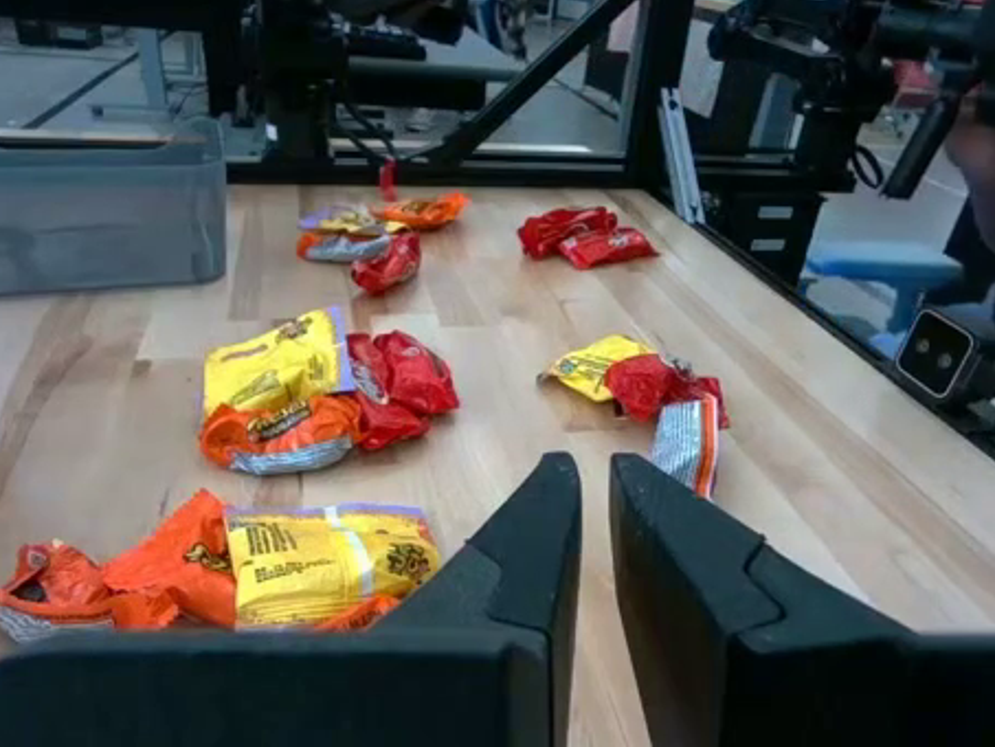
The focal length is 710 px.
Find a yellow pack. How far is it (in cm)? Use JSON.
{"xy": [277, 370], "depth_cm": 34.9}
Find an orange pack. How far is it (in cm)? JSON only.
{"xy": [425, 216], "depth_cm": 59.7}
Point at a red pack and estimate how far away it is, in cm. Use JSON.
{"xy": [561, 223], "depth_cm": 59.3}
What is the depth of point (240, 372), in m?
0.361
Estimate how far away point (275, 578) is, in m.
0.236
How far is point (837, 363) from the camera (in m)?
0.469
